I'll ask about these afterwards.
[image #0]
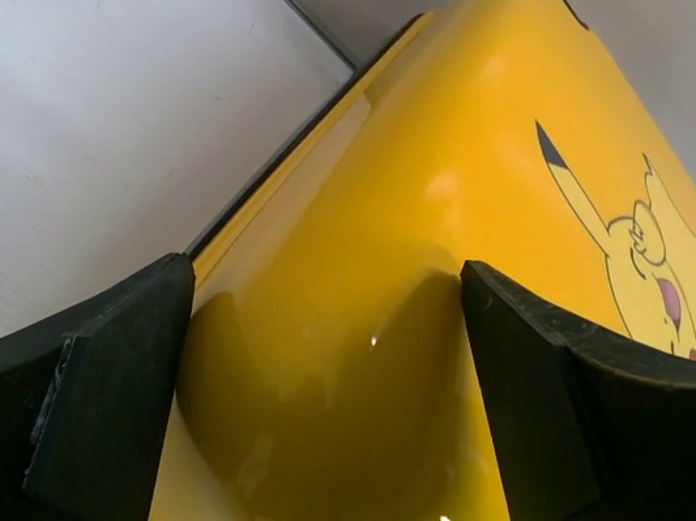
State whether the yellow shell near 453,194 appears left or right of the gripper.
Right.

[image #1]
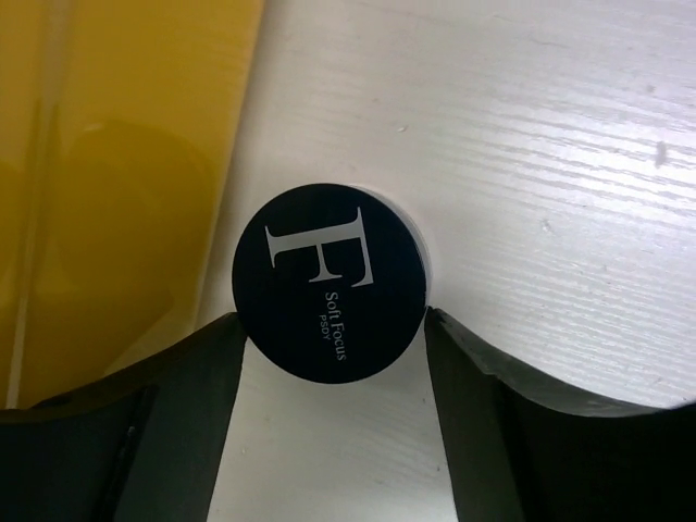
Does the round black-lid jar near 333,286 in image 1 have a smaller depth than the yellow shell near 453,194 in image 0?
Yes.

